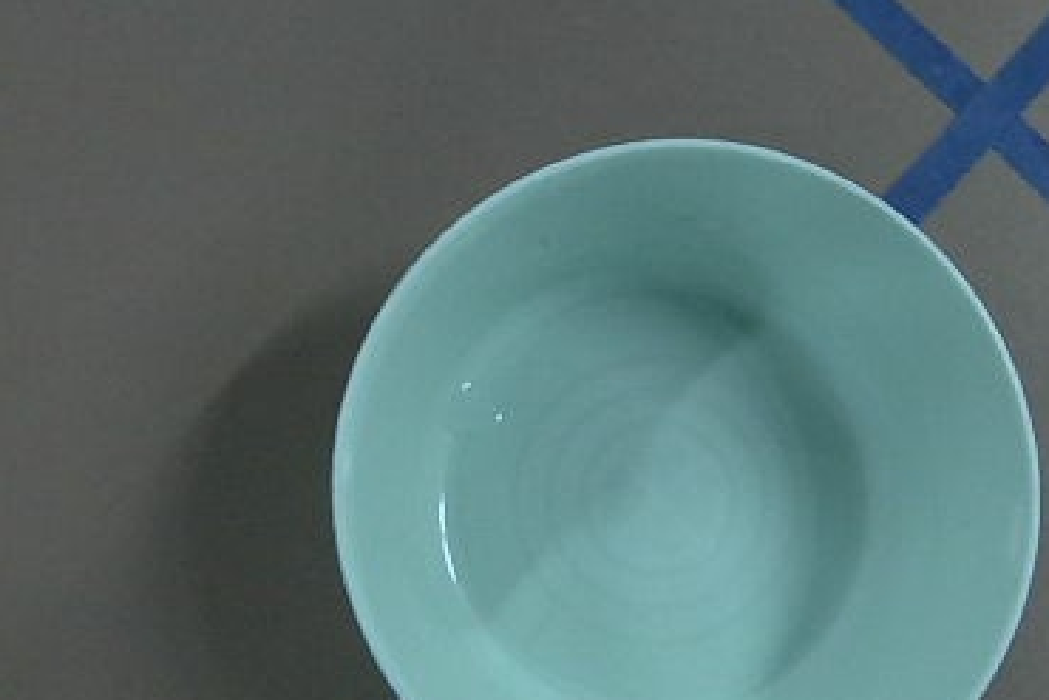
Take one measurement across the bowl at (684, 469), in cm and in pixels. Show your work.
Actual size ≈ 12.0 cm
Edge pixels: (332, 480), (1034, 448)
Size in pixels = √((1034 − 332)² + (480 − 448)²) = 703 px
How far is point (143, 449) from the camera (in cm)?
25.6
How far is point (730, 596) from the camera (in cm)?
25.8
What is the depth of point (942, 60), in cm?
28.3
